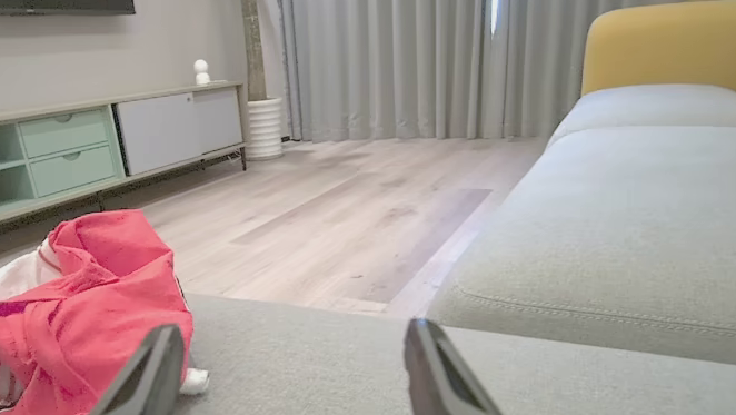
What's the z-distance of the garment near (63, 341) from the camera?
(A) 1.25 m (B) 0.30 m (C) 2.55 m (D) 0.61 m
(B)
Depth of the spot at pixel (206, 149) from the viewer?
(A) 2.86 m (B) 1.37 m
(A)
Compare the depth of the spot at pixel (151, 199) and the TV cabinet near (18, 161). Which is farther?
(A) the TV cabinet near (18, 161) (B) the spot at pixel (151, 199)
(B)
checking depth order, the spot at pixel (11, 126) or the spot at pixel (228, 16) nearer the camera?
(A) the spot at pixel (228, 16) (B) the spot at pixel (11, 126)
(B)
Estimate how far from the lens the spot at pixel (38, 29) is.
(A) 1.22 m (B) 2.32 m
(B)
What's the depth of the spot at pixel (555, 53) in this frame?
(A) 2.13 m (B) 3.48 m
(B)
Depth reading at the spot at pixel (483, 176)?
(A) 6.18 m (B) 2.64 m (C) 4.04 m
(B)
